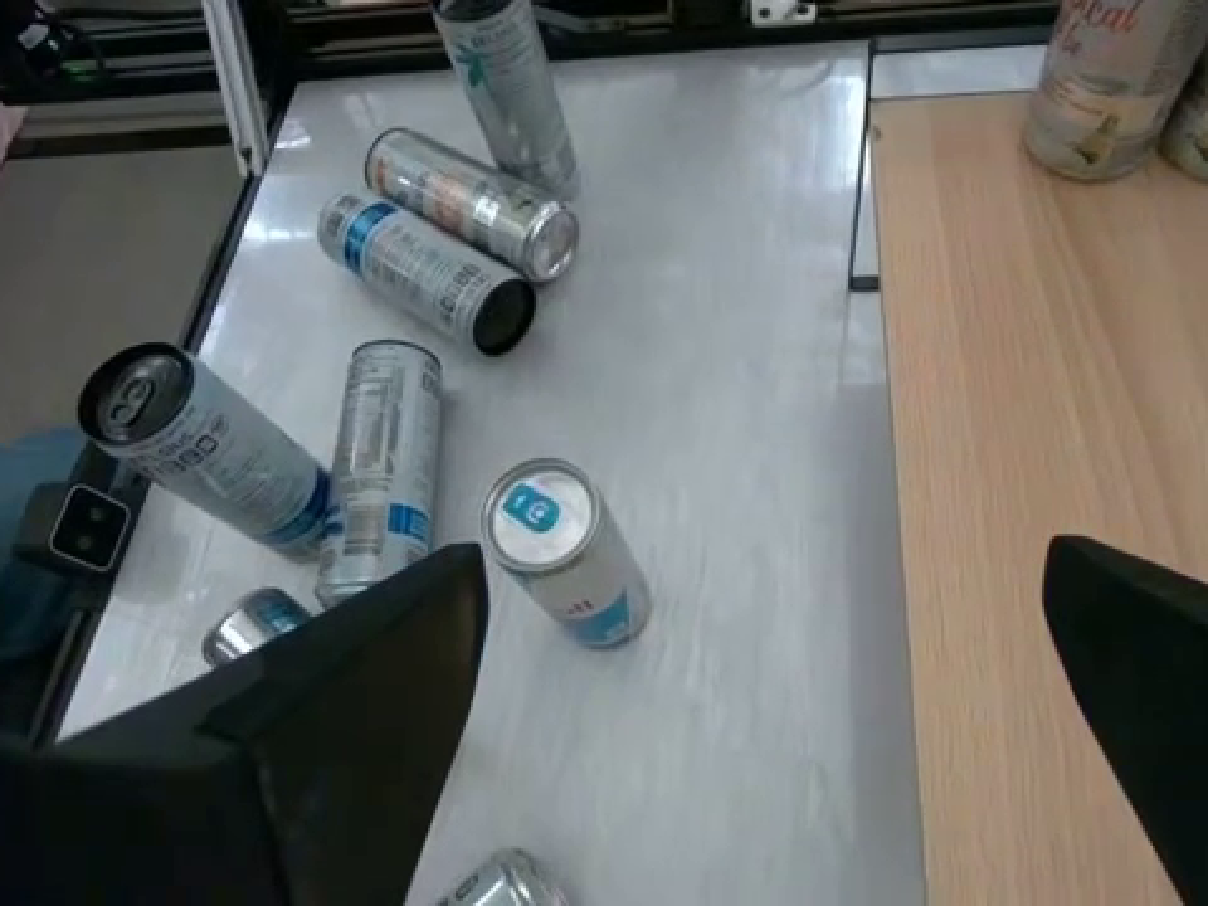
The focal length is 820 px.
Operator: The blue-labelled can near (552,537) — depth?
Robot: Roughly 13.3 in.
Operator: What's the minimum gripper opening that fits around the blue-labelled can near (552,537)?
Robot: Just about 1.9 in.
